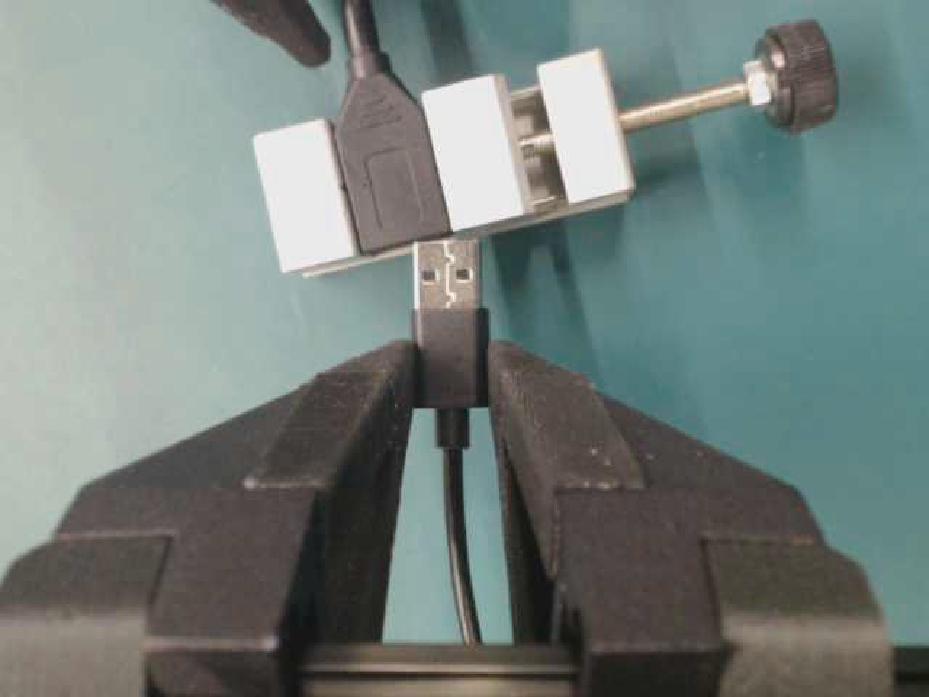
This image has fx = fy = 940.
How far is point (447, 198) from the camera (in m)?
0.15
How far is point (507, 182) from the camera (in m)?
0.15
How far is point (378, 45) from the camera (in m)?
0.16
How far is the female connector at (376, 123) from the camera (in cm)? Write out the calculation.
Real size ≈ 1.5 cm
Edges: (334, 133), (423, 113)
Size in the image = sqrt((423 - 334)^2 + (133 - 113)^2) = 91 px
Depth = focal length * real size / size in the image = 940 * 1.5 / 91 = 15.5 cm
